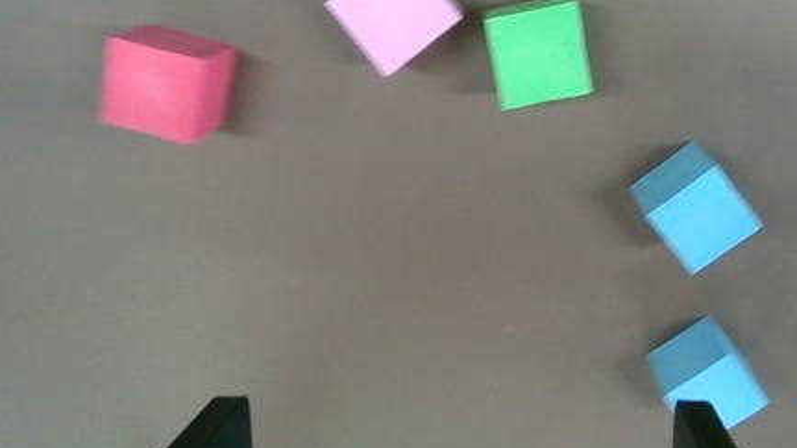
estimated width of the light blue block at (688, 199) (centimetres) = 6.0
the pink block at (165, 76) width estimate (centimetres) = 8.2
breadth of the green block at (535, 39) (centimetres) = 6.1
depth of the green block at (535, 39) (centimetres) = 46.5
